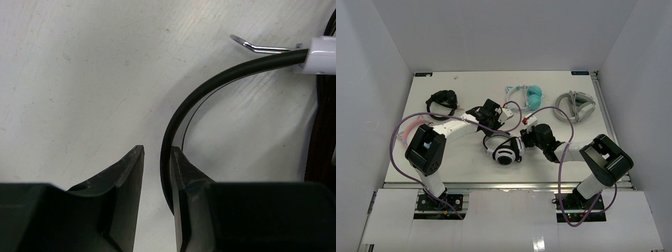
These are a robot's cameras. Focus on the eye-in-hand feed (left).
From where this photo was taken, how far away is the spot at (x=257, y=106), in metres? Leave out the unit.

0.162

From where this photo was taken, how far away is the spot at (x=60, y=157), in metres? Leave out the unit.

0.222

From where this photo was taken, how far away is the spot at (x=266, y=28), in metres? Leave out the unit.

0.141

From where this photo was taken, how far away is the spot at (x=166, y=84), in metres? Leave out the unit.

0.169

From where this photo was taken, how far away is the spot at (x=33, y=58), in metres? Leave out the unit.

0.183

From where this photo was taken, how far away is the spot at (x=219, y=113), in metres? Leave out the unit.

0.170

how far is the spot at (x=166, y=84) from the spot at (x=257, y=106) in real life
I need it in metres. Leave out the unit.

0.075

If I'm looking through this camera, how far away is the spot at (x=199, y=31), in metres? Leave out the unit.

0.150

